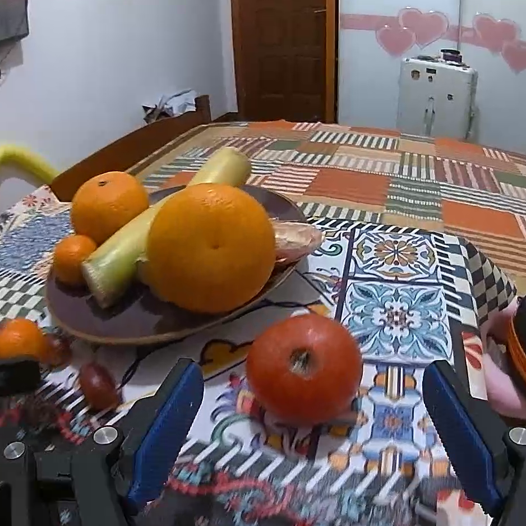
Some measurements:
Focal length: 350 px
Prompt: If the arm is centered on the large orange at (210, 241) and needs to be centered on the red tomato at (303, 365), does it move left or right in the camera view? Format: JSON
Response: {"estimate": "right"}

Prompt: With x increasing rightward in the image, would sorting the list [the large orange at (210, 241), the red tomato at (303, 365)] by ascending x leave it unchanged? Format: JSON
Response: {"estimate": "yes"}

Prompt: Starting a slow downward pan at the top of the picture, which would a viewer see before the other: the large orange at (210, 241) or the red tomato at (303, 365)? Format: JSON
Response: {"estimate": "the large orange"}

